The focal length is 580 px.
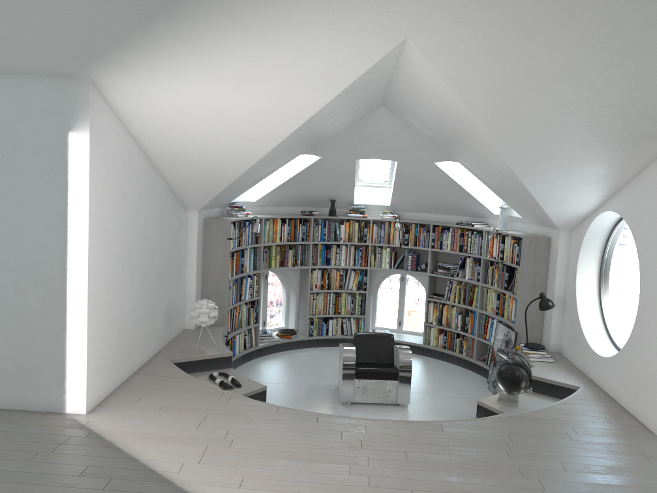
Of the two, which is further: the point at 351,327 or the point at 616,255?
the point at 616,255

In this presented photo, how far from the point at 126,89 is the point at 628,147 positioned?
4.08 m

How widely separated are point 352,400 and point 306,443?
260cm

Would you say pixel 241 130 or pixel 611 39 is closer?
pixel 611 39

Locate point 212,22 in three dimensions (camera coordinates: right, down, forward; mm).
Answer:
(-727, -1403, 3581)

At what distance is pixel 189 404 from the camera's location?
16.1ft

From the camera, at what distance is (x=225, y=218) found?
24.8 feet

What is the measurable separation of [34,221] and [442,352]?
20.0 feet

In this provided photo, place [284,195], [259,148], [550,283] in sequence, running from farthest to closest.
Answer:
[284,195]
[550,283]
[259,148]

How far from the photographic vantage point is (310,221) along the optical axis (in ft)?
28.8

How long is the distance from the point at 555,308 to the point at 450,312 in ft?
6.27

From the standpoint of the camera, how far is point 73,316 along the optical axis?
14.8ft

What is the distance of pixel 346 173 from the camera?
832 centimetres

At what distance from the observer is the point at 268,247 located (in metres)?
8.47

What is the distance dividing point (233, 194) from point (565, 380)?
174 inches

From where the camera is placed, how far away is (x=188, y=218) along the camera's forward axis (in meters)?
7.03

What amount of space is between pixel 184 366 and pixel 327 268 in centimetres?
358

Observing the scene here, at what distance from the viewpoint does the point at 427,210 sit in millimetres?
8993

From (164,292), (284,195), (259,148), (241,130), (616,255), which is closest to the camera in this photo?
(241,130)

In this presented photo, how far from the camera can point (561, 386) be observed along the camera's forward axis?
19.5ft

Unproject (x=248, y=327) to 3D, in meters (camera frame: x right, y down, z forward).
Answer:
(-1.12, 1.14, 8.13)

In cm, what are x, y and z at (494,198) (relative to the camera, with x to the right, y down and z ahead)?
(233, -67, 811)

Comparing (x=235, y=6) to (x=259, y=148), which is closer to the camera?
(x=235, y=6)
